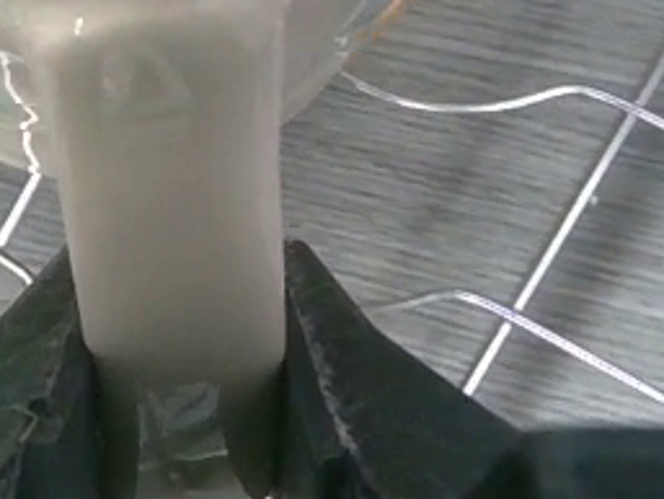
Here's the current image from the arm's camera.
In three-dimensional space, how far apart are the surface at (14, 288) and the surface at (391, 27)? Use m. 0.10
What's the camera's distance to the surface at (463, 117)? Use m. 0.23
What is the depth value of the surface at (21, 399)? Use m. 0.09
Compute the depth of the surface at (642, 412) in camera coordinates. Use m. 0.24
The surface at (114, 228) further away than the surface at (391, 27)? No.
